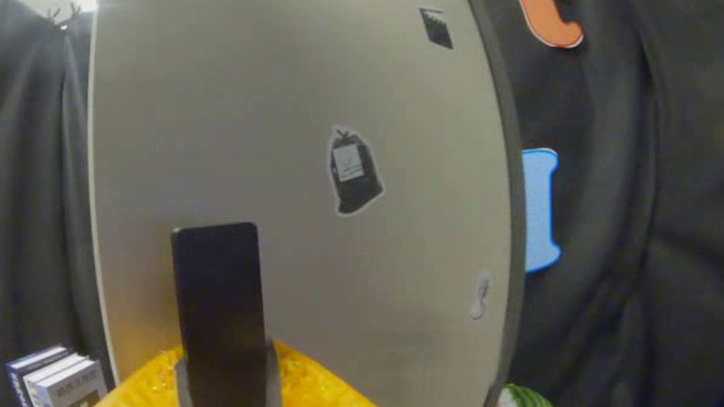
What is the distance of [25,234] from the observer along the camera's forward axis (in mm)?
674

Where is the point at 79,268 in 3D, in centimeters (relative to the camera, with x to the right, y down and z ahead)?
(-70.7, 20.8, 80.9)

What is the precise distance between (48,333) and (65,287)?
0.153 metres

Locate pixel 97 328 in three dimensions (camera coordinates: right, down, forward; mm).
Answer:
(-658, 396, 811)

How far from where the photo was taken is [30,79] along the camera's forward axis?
696 millimetres

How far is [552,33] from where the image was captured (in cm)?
79.7

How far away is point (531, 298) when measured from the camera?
861 mm

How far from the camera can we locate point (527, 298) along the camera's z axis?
0.864 m

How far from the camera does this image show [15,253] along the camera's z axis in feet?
2.074

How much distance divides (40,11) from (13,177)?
1.971 feet

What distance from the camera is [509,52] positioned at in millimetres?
824

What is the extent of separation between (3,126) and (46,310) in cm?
54.0

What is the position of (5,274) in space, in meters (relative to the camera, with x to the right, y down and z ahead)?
(-0.766, 0.204, 0.594)

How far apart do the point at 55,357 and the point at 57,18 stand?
1121mm

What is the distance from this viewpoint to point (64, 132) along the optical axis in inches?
32.43

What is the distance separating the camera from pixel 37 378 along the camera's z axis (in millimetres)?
423
